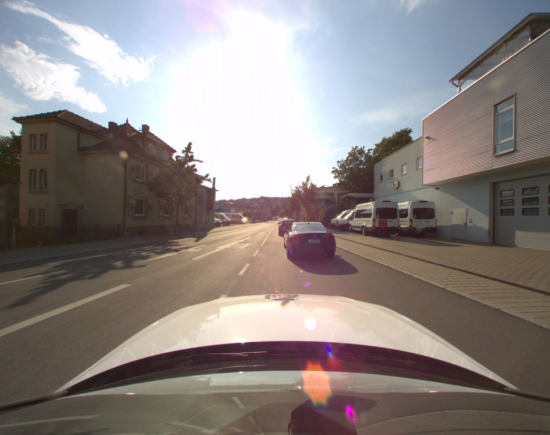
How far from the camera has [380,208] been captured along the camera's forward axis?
17.8 metres

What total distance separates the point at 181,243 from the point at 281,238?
691cm

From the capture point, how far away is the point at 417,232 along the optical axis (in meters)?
15.0

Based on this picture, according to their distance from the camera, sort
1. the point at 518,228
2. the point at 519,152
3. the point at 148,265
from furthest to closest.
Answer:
the point at 518,228
the point at 519,152
the point at 148,265

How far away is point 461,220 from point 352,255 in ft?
35.8

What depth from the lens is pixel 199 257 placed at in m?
8.39

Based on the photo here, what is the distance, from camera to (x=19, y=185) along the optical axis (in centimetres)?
983

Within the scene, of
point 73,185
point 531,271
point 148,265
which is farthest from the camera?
point 73,185

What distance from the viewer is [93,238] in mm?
15618

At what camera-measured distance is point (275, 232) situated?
2244cm

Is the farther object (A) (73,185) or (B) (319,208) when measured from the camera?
(B) (319,208)

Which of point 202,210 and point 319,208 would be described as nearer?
point 202,210

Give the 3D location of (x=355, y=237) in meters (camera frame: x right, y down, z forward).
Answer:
(5.51, 1.54, 14.82)

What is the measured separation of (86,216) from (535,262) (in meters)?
24.8

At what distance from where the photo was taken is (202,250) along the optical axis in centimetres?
1030

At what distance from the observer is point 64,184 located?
14707mm

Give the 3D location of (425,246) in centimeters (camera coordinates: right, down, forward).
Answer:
(715, 148, 1003)

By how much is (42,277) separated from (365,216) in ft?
57.8

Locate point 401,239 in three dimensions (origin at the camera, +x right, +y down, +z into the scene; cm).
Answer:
(808, 150, 1353)

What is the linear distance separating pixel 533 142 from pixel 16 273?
1976 centimetres

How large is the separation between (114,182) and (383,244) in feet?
62.1

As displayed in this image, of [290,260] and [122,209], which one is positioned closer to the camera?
[290,260]

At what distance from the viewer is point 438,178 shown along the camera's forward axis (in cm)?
1451
